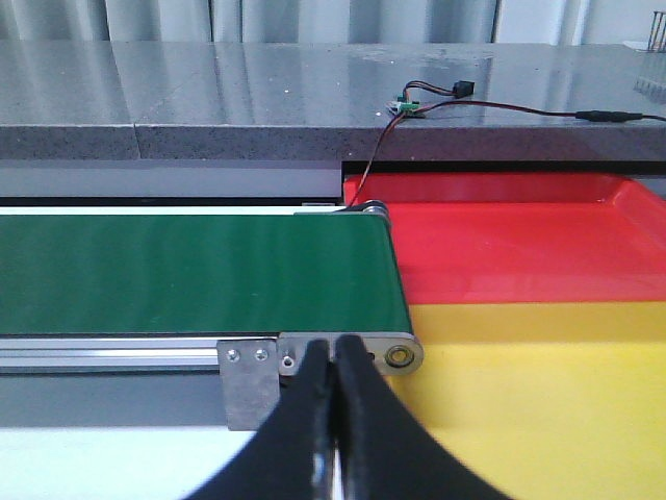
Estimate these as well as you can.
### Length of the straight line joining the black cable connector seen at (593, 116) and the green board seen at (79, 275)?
approx. 52.0cm

